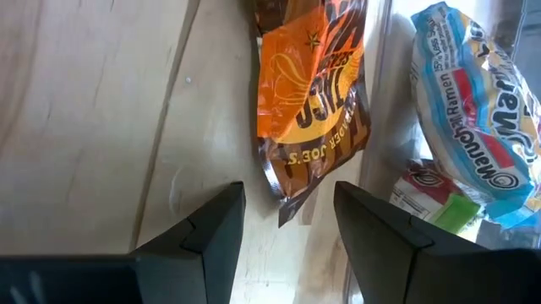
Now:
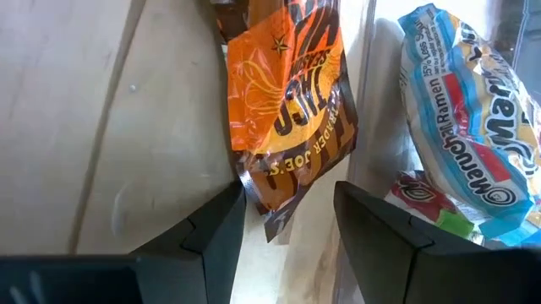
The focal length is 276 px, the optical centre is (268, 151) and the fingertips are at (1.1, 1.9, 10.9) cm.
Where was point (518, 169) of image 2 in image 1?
[521, 157]
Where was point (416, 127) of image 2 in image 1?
[427, 119]
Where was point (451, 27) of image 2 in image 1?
[462, 25]
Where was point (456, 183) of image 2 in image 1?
[465, 169]
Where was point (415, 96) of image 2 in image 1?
[426, 90]
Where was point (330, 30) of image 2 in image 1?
[355, 33]
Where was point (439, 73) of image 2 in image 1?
[450, 69]
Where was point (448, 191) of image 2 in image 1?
[456, 176]
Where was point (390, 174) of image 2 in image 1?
[400, 162]
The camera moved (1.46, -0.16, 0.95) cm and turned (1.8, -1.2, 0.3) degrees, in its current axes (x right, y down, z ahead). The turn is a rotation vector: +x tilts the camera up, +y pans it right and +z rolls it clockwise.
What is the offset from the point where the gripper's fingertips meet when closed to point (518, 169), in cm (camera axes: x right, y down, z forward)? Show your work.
In image 1: (521, 157)
Lens distortion: small
Corrected for the turn = (521, 157) rotated by (-1.8, 1.2, -0.3) degrees = (532, 165)
Disparity in x = 532 - 518 = 14 px
Pixels from centre = 532 - 268 = 264 px
Depth = (focal length * move right - pixels from centre * move ahead) / disparity = (276 * 1.46 - 264 * 0.95) / 14 = (402.96 - 250.8) / 14 = 152.16 / 14 = 10.9 cm
Right of the camera = (x - centre x) * depth / focal length = (518 - 268) * 10.9 / 276 = 9.9 cm
Down from the camera = (y - centre y) * depth / focal length = (169 - 151) * 10.9 / 276 = 0.7 cm
Offset = (right, down, depth) - fingertips = (9.9, 0.7, 10.9) - (1.1, 1.9, 10.9) = (8.8, -1.2, 0.0) cm
Would the fingertips close on that exact spot? no
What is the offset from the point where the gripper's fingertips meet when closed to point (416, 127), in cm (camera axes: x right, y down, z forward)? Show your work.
In image 1: (427, 119)
Lens distortion: small
Corrected for the turn = (427, 119) rotated by (-1.8, 1.2, -0.3) degrees = (434, 127)
Disparity in x = 434 - 416 = 18 px
Pixels from centre = 434 - 268 = 166 px
Depth = (focal length * move right - pixels from centre * move ahead) / disparity = (276 * 1.46 - 166 * 0.95) / 18 = (402.96 - 157.7) / 18 = 245.26 / 18 = 13.6 cm
Right of the camera = (x - centre x) * depth / focal length = (416 - 268) * 13.6 / 276 = 7.3 cm
Down from the camera = (y - centre y) * depth / focal length = (127 - 151) * 13.6 / 276 = -1.2 cm
Offset = (right, down, depth) - fingertips = (7.3, -1.2, 13.6) - (1.1, 1.9, 10.9) = (6.2, -3.1, 2.7) cm
Would the fingertips close on that exact spot? no
